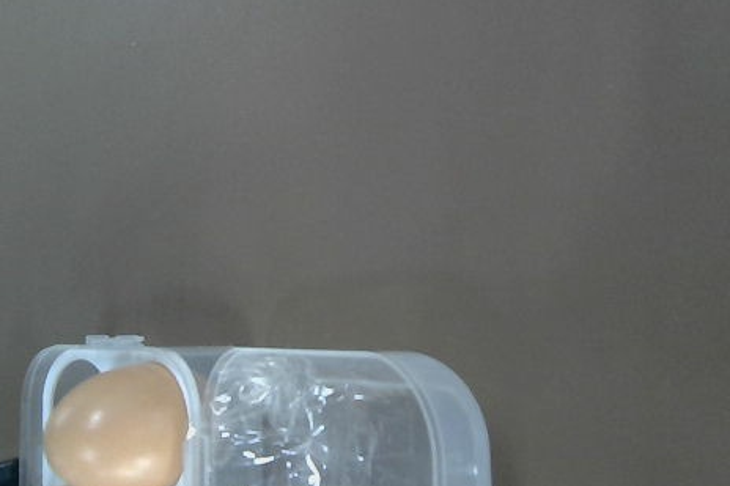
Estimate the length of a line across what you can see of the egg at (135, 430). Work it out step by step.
Physical span ≈ 4.6 cm
Opposite edges: (45, 450), (187, 420)
Apparent span = √((187 − 45)² + (450 − 420)²) = 145 px
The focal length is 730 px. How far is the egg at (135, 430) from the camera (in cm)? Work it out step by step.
Depth = focal length × physical span ÷ apparent span = 730 × 4.6 ÷ 145 = 23.2 cm
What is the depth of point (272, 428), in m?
0.230
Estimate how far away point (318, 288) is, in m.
0.255
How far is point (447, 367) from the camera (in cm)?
22.2
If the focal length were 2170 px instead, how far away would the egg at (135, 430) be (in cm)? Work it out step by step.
Depth = focal length × physical span ÷ apparent span = 2170 × 4.6 ÷ 145 = 68.8 cm
